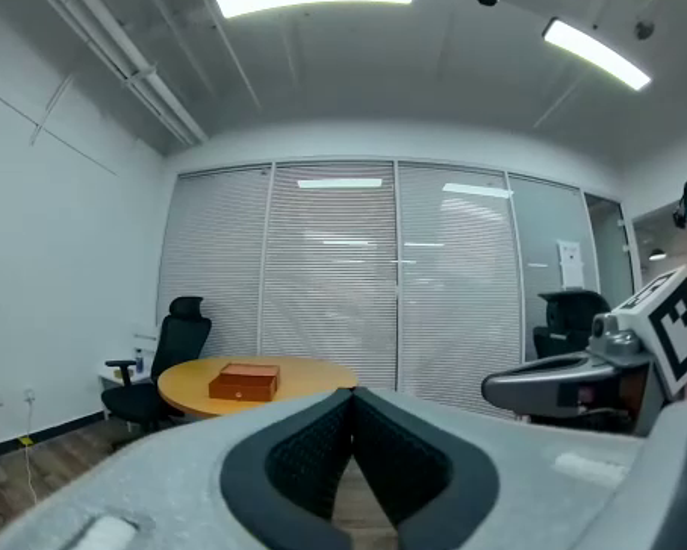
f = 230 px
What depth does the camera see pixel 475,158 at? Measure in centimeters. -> 187.9 cm.
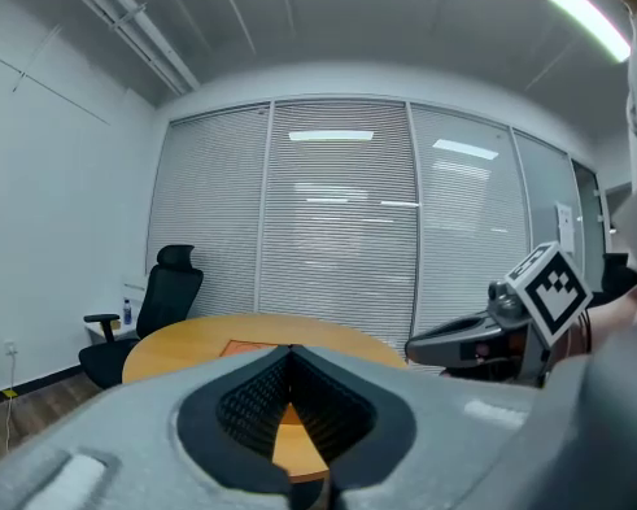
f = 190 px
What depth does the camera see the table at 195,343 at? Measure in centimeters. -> 63.5 cm.
